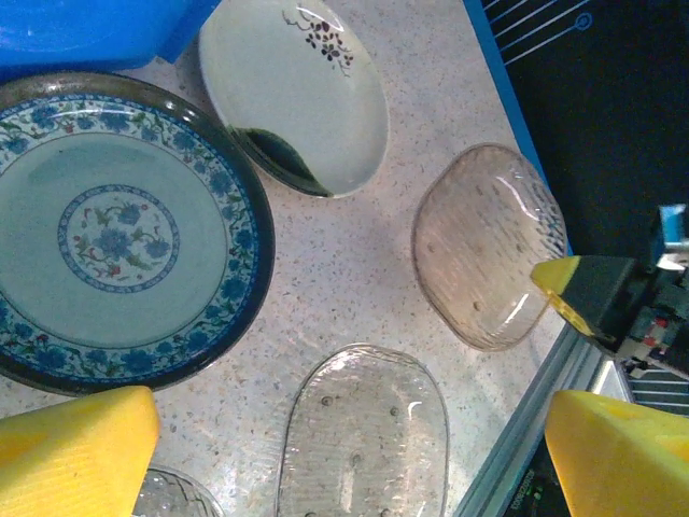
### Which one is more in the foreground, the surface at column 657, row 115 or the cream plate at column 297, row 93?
the cream plate at column 297, row 93

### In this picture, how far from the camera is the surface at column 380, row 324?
12.2 in

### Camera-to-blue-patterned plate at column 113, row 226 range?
7.9 in

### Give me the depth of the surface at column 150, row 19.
7.0 in

